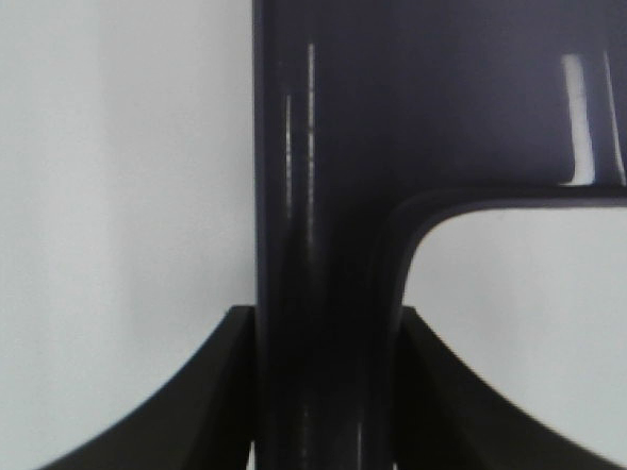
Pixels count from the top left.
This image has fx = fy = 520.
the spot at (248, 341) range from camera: 11 centimetres
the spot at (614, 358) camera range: 23 centimetres
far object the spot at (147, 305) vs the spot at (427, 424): the spot at (147, 305)
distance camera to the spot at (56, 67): 21 centimetres
